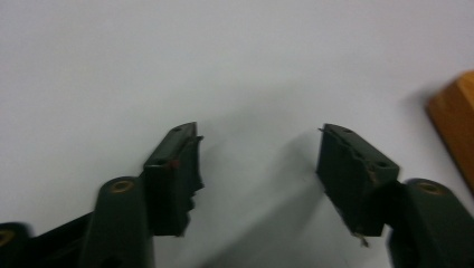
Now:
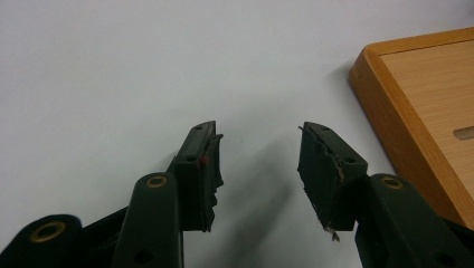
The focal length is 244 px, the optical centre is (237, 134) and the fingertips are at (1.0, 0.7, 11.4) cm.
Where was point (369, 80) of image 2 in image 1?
[462, 116]
